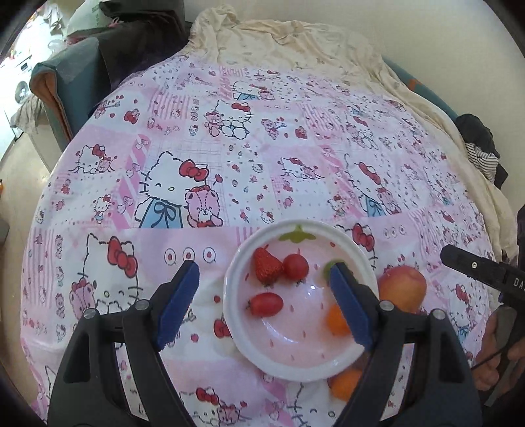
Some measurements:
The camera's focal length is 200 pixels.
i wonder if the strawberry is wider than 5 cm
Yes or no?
No
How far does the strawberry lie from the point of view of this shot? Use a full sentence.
The depth of the strawberry is 21.3 cm.
